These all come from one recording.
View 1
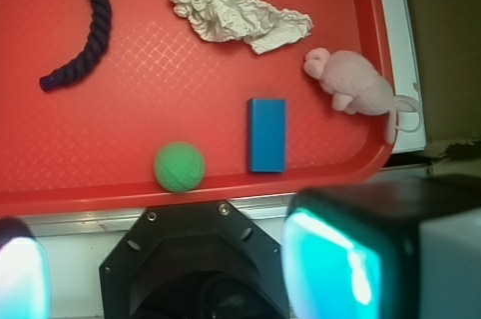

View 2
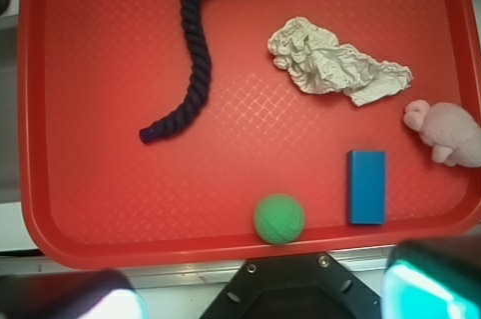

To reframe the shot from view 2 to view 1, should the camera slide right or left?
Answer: Right
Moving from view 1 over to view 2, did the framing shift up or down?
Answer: Up
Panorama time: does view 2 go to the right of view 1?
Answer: No
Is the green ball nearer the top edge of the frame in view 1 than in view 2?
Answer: Yes
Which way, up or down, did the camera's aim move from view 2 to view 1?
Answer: Down
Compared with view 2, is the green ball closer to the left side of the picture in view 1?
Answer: Yes
